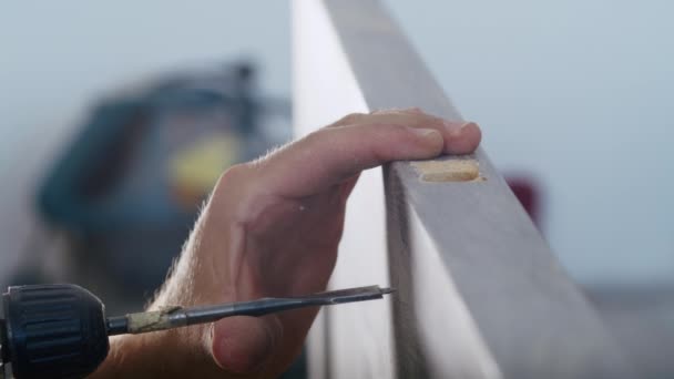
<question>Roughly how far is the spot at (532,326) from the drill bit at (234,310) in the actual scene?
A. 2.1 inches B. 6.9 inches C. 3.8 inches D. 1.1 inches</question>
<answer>B</answer>
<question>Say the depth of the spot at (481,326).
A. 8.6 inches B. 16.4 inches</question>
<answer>B</answer>
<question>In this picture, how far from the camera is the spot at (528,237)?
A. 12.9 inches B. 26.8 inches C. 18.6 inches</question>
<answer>C</answer>
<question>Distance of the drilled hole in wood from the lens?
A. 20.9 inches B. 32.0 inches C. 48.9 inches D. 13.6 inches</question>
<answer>A</answer>
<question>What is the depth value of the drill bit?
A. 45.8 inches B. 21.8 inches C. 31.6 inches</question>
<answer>B</answer>
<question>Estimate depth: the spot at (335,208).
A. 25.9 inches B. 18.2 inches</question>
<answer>A</answer>
